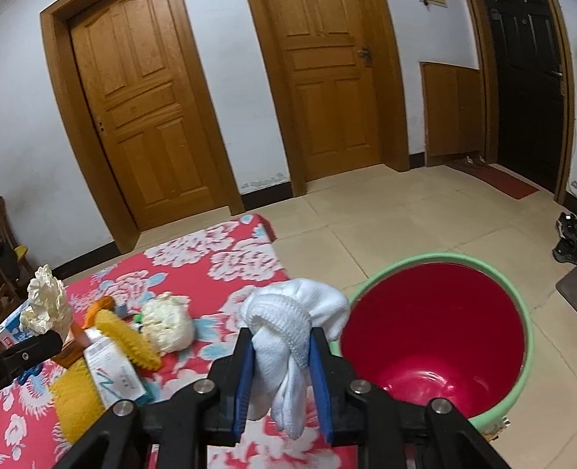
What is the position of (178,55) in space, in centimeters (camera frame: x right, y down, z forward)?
(-70.3, -122.4, 142.1)

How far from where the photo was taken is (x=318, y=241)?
1398 millimetres

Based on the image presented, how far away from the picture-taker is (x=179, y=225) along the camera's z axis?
1935 millimetres

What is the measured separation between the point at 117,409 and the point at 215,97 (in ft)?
5.633

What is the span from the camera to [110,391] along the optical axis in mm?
191

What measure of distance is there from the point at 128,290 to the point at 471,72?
268.3 centimetres

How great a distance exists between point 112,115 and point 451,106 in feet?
8.555

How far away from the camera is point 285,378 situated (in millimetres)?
106

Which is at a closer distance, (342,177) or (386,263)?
(386,263)

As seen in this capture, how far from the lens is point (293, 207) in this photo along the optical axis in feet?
5.865

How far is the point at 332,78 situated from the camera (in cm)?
177.9

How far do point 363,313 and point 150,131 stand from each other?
190.4 centimetres

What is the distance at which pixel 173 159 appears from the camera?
5.904 ft

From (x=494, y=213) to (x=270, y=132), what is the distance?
150.0cm

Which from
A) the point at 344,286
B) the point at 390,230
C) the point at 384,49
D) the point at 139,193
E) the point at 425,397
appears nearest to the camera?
the point at 425,397

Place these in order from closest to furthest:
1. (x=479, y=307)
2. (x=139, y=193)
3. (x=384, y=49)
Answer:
(x=479, y=307), (x=384, y=49), (x=139, y=193)

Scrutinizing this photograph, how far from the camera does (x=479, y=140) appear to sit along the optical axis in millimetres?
1962

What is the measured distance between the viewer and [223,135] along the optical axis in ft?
5.246

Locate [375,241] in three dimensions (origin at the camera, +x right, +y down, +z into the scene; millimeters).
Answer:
(430, 28, 1307)

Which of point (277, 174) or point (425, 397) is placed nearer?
point (425, 397)

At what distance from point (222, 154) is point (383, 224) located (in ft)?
3.492

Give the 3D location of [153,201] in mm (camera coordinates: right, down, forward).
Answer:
(-1040, -282, 1917)

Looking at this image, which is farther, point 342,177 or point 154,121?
point 342,177
